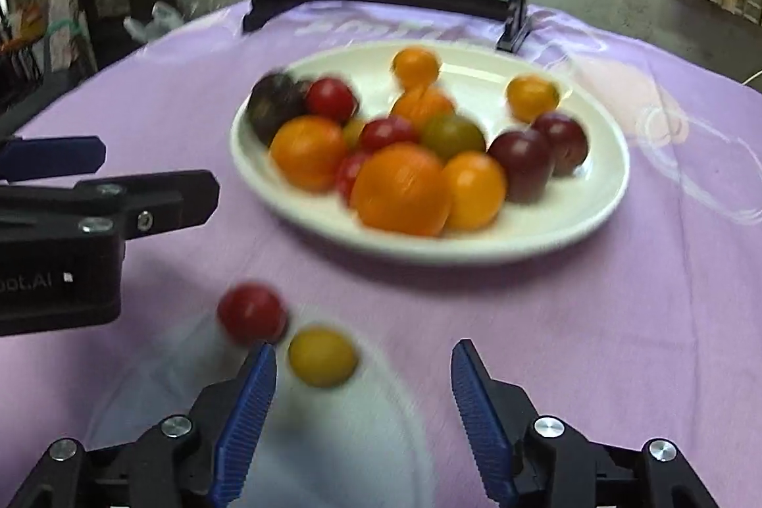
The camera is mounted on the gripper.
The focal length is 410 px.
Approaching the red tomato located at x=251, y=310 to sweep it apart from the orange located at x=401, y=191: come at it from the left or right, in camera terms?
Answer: Right
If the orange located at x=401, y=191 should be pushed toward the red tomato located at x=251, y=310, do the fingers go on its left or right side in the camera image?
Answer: Right
